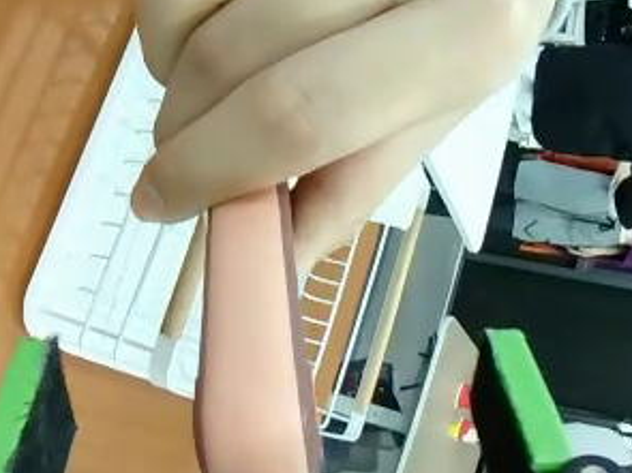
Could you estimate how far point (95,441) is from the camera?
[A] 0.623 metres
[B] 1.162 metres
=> [A]
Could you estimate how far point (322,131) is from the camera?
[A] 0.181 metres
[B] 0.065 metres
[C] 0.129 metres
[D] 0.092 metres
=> [A]
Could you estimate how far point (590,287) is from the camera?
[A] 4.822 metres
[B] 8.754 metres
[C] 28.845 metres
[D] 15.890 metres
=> [A]
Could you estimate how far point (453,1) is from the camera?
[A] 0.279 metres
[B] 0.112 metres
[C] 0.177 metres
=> [C]
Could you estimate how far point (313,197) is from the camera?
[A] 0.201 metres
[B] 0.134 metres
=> [A]
